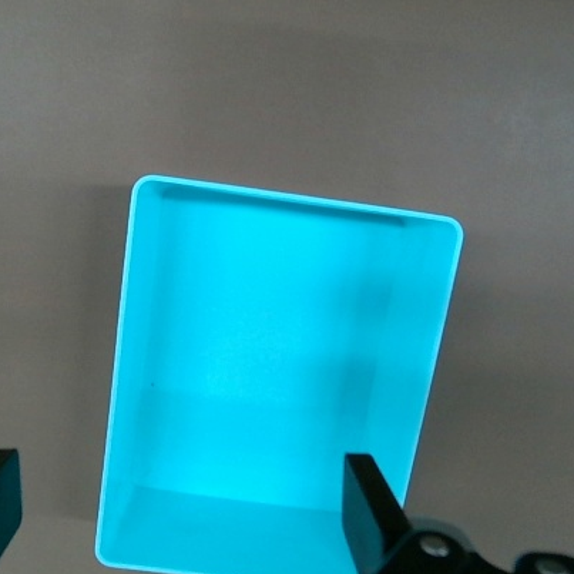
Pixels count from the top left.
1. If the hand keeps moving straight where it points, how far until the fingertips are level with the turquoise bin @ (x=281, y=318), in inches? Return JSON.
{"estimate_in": 13.1}
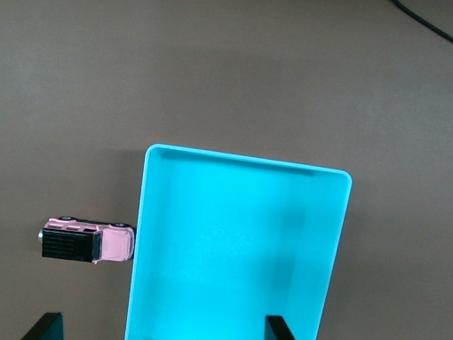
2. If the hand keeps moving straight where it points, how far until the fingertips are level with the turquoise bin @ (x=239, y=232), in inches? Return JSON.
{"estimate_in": 13.0}
